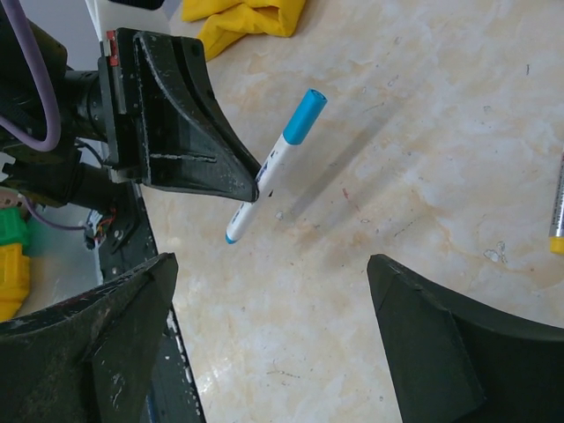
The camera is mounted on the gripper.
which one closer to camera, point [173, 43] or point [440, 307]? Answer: Point [440, 307], I think.
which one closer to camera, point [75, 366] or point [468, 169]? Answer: Point [75, 366], I think.
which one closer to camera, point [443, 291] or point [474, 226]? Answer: Point [443, 291], I think.
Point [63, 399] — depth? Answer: Somewhere near 7.0 cm.
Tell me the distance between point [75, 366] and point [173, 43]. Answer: Somewhere around 21.0 cm.
